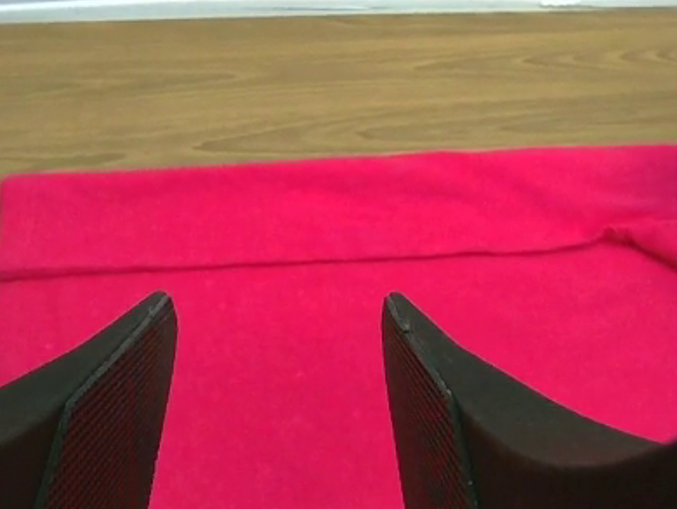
How far is the surface at x=471, y=304 from where the picture was taken? Measure in metres. Roughly is fine.
Answer: roughly 0.44m
Give me the depth of the surface at x=2, y=452. Measure in metres. Roughly is fine.
Answer: roughly 0.07m
Depth to the surface at x=443, y=18, please. Measure in metres. Roughly is fine.
Answer: roughly 0.60m
For this image, determine the depth of the surface at x=368, y=320. Measure in metres. Roughly is fine.
Answer: roughly 0.43m
Tell me the distance between the camera and the surface at x=552, y=383. Measure in metres. Roughly is fine.
Answer: roughly 0.42m
How far is the surface at x=443, y=85 beyond the surface at x=672, y=435 as seen from the camera? Measure in metres. Roughly is fine.
Answer: roughly 0.14m
